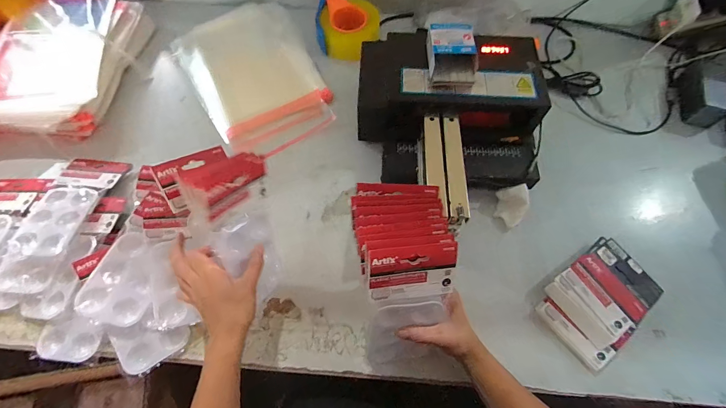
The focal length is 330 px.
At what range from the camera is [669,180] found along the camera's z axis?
0.580 meters

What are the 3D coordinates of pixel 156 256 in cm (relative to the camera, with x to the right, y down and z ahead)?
(-29.5, 7.5, 47.3)

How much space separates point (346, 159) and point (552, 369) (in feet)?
1.485

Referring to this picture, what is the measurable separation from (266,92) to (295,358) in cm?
51.2

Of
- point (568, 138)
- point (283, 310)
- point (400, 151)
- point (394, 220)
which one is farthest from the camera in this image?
point (568, 138)

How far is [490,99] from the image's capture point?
53.3cm

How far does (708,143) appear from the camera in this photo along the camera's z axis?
1.951ft

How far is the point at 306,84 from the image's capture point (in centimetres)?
68.4

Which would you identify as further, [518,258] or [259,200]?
[518,258]

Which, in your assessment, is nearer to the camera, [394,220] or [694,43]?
[394,220]

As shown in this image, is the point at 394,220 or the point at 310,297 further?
the point at 310,297

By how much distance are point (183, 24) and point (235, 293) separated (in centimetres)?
82.1

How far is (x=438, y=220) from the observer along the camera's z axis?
0.368 metres

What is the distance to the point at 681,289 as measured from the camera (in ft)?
1.636

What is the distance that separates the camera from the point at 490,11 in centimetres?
72.6

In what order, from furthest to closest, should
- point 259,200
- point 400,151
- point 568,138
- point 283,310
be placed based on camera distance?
point 568,138 → point 400,151 → point 283,310 → point 259,200

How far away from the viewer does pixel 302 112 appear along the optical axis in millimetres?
652

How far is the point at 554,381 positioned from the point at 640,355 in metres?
0.128

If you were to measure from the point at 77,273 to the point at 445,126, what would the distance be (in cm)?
59.1

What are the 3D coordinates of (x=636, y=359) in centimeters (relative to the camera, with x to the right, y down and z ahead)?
(38.4, 21.8, 46.3)

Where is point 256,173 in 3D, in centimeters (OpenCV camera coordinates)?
(-13.0, -3.7, 40.6)

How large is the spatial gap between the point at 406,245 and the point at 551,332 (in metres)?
0.288

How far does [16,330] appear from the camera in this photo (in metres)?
0.473
